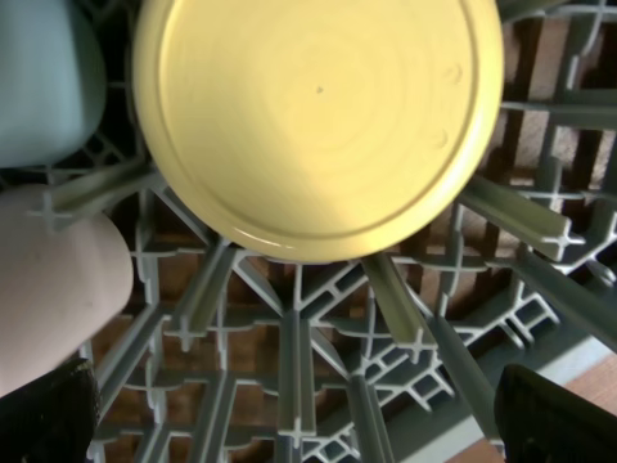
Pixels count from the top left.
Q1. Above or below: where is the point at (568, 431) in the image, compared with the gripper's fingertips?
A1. below

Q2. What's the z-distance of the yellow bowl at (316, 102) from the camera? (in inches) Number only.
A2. 4.3

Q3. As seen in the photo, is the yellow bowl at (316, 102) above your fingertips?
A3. yes

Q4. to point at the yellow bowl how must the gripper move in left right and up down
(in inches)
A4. right by 0.2 and up by 2.2

